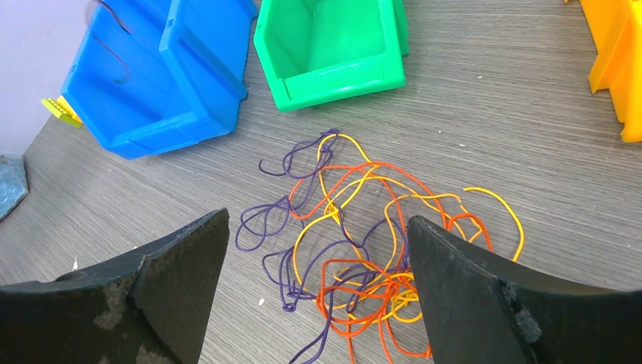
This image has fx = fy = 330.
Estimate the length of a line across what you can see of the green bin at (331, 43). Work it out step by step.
True size ≈ 12.4 cm
Edges: (258, 55), (401, 55)
Apparent size = 401 - 258 = 143 px
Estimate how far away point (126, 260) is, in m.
0.090
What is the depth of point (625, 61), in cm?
18.7
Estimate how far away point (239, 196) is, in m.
0.328
